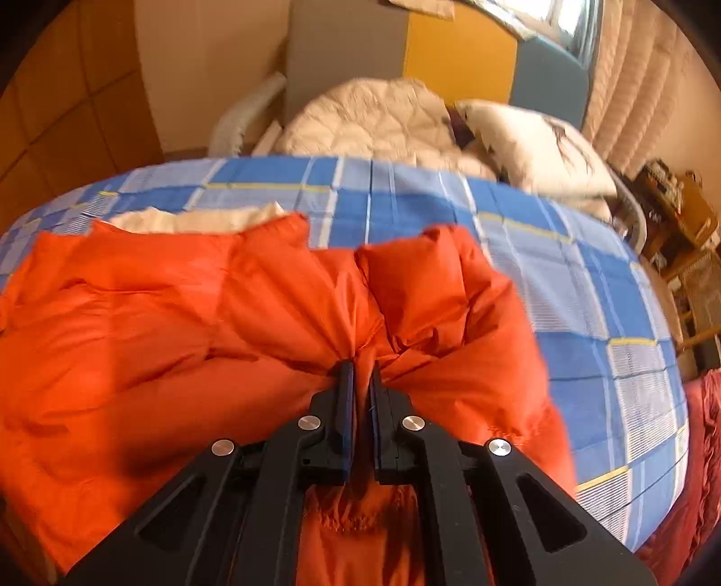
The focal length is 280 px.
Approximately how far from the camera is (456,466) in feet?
0.193

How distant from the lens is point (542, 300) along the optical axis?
0.246 metres

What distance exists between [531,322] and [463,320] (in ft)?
0.471

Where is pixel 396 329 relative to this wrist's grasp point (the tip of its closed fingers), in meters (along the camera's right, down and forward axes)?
(0.017, -0.023, 0.010)

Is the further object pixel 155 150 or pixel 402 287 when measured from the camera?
pixel 155 150

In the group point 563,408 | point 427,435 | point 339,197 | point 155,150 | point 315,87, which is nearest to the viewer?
point 427,435

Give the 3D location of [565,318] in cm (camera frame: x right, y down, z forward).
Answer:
(22.0, 1.6, 23.7)

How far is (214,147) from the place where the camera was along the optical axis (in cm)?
43.5

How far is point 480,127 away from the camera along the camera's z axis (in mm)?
545

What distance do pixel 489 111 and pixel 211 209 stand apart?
67.0 centimetres

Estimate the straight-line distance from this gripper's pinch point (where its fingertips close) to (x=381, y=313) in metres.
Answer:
0.038

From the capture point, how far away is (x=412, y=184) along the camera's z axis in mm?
322

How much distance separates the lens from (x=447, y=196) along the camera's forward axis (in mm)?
312

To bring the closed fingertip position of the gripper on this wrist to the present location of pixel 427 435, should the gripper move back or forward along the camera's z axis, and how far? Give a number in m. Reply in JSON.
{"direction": "back", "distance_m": 0.058}

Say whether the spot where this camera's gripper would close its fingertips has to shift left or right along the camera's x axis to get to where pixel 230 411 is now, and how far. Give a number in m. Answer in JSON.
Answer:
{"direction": "left", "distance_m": 0.062}

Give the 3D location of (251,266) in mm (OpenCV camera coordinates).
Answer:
(-66, -22, 158)

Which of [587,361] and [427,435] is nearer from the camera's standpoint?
[427,435]

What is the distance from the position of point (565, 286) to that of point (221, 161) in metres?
0.487

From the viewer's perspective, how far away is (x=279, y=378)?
12.7cm

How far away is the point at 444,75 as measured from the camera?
62.8 centimetres

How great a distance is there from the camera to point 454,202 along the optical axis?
1.009 ft

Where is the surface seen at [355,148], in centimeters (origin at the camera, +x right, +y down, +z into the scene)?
(-1.0, -33.8, 54.1)

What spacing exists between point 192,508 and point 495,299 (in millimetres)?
163

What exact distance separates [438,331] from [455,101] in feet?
3.006

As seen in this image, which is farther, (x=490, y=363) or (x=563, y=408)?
(x=563, y=408)

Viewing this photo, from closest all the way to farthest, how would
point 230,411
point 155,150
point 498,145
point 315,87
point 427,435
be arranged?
point 427,435 → point 230,411 → point 498,145 → point 315,87 → point 155,150

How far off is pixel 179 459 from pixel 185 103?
60.95 inches
